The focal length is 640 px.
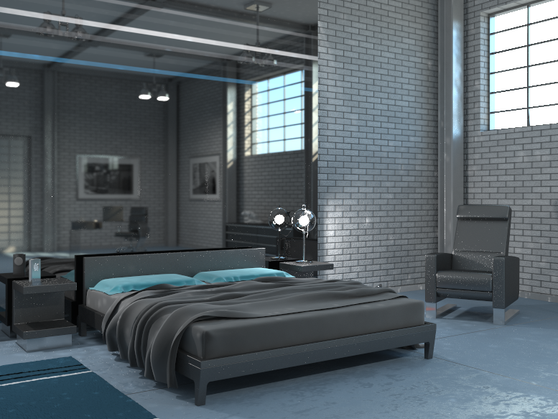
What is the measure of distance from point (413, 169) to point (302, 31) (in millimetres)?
2341

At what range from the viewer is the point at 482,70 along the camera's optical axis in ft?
26.2

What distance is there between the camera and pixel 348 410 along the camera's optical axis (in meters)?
3.54

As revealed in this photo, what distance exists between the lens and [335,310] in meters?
4.29

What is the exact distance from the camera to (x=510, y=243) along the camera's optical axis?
764 centimetres

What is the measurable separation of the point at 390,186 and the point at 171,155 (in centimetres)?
300

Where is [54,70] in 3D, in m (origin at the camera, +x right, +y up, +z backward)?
(-1.91, 1.18, -5.39)

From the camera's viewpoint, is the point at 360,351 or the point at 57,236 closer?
the point at 360,351

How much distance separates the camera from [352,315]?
4.28 meters

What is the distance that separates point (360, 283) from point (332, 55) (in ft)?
10.3

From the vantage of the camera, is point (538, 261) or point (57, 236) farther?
point (538, 261)

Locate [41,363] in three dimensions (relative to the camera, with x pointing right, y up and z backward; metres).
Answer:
(-1.67, -1.08, -4.48)

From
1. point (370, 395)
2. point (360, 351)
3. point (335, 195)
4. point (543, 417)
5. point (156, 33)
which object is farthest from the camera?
point (335, 195)

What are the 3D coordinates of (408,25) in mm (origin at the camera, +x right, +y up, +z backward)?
(1622, 2307, -7944)

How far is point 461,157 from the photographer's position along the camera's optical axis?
8.06 m

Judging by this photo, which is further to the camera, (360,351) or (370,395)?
(360,351)

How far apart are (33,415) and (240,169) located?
3489 mm

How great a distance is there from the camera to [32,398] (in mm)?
3705

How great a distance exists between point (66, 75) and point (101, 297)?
193 cm

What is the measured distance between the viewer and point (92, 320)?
5.13 m

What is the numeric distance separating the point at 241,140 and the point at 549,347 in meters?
3.38

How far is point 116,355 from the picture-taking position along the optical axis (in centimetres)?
475

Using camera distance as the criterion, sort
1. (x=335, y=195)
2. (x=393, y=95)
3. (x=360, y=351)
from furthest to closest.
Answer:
(x=393, y=95) > (x=335, y=195) > (x=360, y=351)
